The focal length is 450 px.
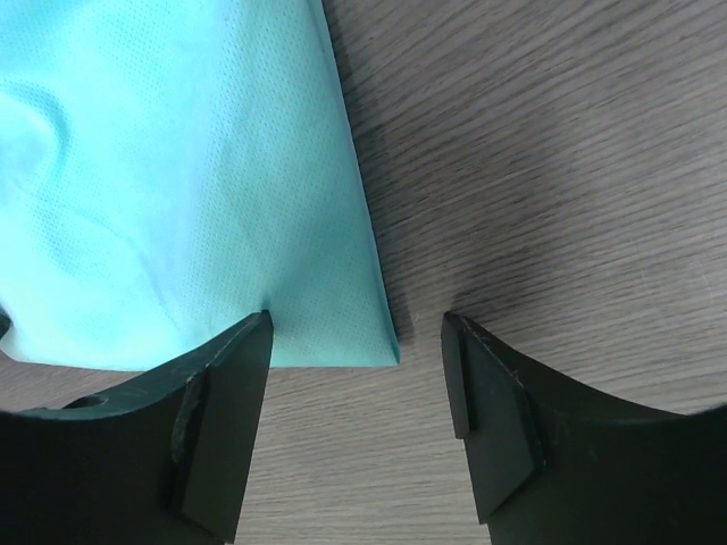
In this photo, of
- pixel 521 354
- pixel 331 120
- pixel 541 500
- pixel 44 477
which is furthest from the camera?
pixel 331 120

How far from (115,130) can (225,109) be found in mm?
52

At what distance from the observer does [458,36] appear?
121 millimetres

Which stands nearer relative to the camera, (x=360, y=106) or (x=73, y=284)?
(x=360, y=106)

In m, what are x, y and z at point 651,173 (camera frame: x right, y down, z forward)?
(0.075, -0.026, 0.115)

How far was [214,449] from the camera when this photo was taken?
3.76 inches

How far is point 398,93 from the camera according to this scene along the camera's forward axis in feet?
0.43

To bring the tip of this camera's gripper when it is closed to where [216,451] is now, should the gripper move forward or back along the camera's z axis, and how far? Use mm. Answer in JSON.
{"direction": "back", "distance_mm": 52}

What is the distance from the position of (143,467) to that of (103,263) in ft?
0.44

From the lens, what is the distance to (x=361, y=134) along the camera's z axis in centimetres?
14.0

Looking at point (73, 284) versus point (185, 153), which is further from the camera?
point (73, 284)

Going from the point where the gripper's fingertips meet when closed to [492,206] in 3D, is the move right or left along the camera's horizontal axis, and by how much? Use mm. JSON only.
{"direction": "right", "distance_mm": 41}

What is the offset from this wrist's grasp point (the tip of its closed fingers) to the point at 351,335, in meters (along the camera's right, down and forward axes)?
(-0.002, 0.004, 0.001)

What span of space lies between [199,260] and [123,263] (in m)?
0.04

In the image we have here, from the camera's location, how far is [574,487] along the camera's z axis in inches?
2.43

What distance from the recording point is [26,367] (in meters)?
0.27

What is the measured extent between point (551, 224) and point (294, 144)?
78mm

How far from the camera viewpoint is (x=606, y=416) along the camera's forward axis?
64 mm

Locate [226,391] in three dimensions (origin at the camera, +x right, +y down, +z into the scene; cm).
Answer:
(-3.2, 2.8, 10.4)

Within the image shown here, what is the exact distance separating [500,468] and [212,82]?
125mm

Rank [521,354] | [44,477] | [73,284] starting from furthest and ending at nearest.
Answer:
[73,284] → [521,354] → [44,477]

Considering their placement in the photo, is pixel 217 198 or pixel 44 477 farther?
pixel 217 198

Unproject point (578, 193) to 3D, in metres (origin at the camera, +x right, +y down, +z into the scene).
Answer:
(0.059, -0.022, 0.123)

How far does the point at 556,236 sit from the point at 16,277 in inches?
8.50

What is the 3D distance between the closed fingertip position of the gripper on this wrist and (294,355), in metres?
0.03

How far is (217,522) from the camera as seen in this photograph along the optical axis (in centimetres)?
9.8

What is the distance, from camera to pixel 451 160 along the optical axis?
13.3cm
